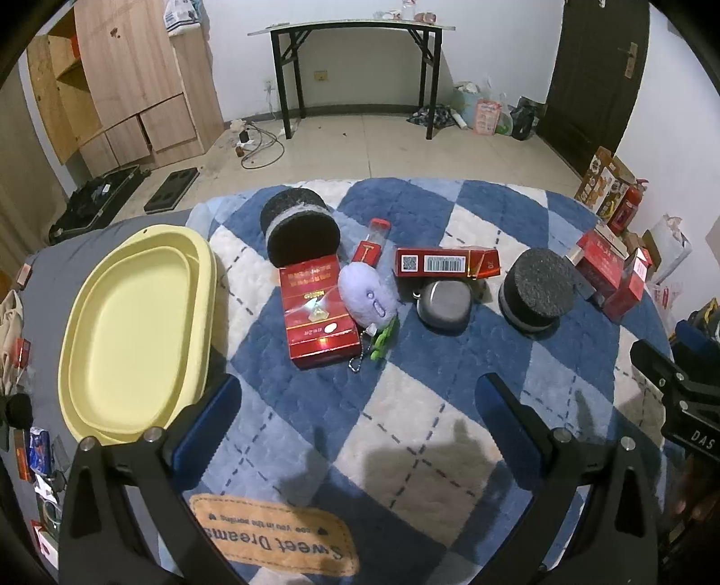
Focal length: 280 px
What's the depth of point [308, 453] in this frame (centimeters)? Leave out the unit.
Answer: 18.9
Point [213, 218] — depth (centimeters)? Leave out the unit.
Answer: 30.9
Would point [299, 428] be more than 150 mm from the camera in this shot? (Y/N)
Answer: Y
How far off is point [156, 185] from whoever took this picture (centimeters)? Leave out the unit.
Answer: 121.2
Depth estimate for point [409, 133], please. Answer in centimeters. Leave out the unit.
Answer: 141.9
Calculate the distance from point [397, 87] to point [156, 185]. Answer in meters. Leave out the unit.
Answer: 1.686
